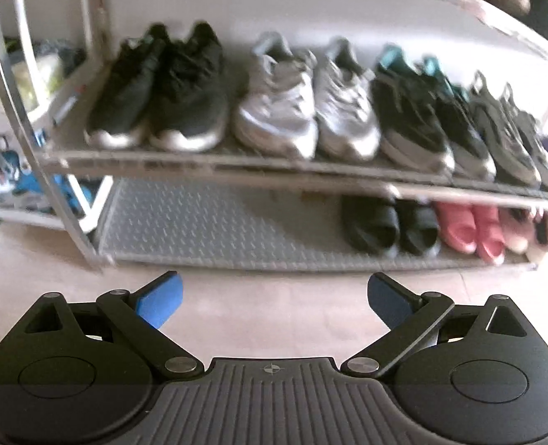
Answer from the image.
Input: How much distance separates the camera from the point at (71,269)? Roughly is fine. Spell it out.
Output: fifty-eight centimetres
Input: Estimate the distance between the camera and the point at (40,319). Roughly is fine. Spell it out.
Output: seven centimetres
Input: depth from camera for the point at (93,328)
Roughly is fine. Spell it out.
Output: eight centimetres
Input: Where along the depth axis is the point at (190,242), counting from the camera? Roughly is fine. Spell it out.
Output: sixty centimetres
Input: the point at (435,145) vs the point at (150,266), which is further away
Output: the point at (150,266)
